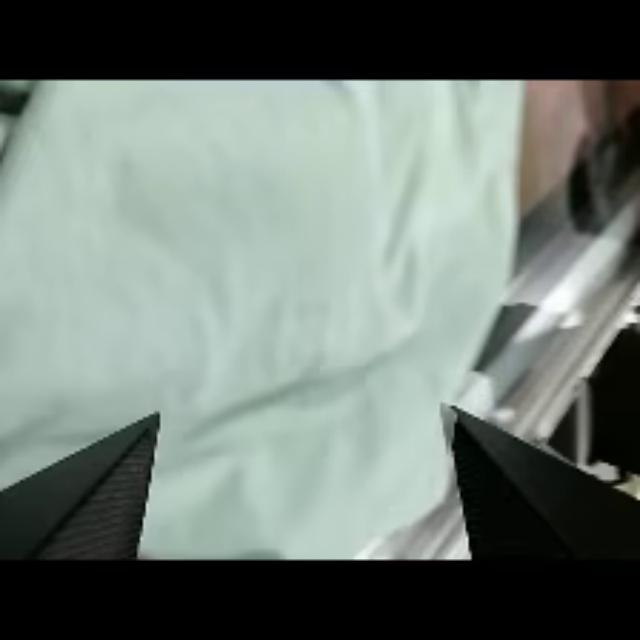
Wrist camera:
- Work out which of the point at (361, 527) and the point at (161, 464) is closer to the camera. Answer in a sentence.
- The point at (161, 464) is in front.
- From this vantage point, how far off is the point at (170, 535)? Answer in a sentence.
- Its depth is about 33.7 cm.
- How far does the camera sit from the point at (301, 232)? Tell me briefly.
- Close to 35.1 cm.
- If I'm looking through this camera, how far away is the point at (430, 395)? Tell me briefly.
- Roughly 48.6 cm from the viewpoint.
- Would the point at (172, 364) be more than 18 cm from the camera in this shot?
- yes
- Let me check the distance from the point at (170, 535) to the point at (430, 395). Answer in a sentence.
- It comes to 22.3 cm.
